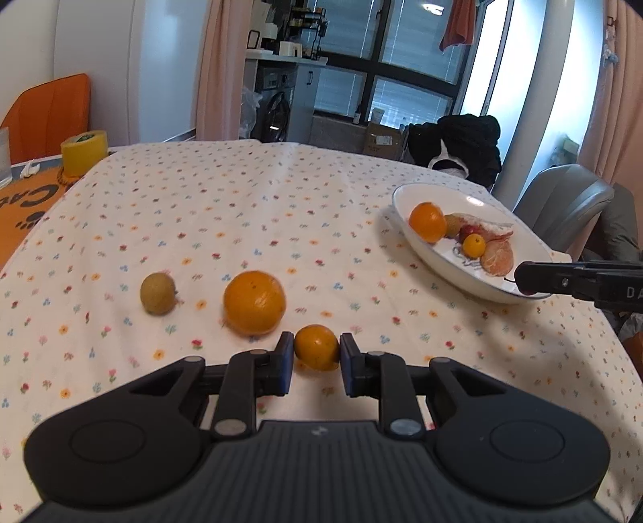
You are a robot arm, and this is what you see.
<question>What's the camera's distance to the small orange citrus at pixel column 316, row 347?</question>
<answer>14.0 centimetres, roughly.</answer>
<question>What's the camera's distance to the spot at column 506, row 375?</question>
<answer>18.4 centimetres, roughly.</answer>
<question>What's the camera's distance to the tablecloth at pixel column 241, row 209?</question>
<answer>29.7 centimetres, roughly.</answer>
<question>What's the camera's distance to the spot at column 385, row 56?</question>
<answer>213.5 centimetres, roughly.</answer>
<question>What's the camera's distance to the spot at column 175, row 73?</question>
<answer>76.8 centimetres, roughly.</answer>
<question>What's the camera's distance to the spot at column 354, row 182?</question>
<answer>40.7 centimetres, roughly.</answer>
